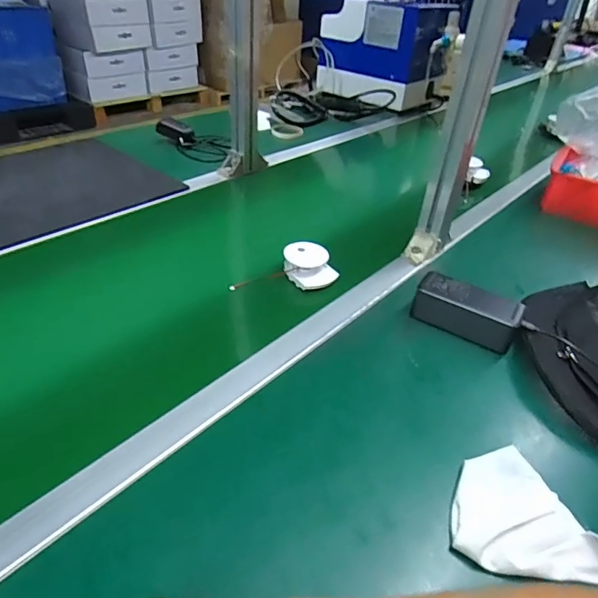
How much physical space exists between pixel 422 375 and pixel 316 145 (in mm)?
879

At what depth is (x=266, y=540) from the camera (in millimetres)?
373

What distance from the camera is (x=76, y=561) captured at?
1.164 feet

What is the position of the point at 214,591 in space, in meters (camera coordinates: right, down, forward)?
(-0.063, 0.219, 0.346)

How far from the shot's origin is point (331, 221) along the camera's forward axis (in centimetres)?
170.5

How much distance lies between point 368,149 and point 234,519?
4.230 feet

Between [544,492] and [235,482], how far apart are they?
0.285 m

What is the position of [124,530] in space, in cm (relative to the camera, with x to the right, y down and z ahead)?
(-14.0, 18.5, 37.1)

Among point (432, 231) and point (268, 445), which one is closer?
point (268, 445)

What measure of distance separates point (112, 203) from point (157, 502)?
1.989ft

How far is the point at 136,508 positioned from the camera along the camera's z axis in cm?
38.4

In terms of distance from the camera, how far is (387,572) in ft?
1.209

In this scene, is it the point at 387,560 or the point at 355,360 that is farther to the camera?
the point at 355,360

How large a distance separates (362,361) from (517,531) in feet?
0.769

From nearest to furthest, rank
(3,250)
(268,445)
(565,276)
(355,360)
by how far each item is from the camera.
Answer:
1. (268,445)
2. (355,360)
3. (3,250)
4. (565,276)

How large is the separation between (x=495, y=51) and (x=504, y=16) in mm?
39

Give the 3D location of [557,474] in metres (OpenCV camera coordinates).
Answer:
(0.259, 0.176, 0.463)

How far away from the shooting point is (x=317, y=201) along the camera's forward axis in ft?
5.559

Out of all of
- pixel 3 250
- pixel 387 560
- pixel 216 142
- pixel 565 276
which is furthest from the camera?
pixel 216 142

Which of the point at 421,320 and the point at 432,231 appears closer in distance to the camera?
the point at 421,320

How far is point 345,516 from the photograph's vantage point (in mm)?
395

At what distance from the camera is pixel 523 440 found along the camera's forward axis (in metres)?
0.491

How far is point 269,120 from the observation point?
1266mm
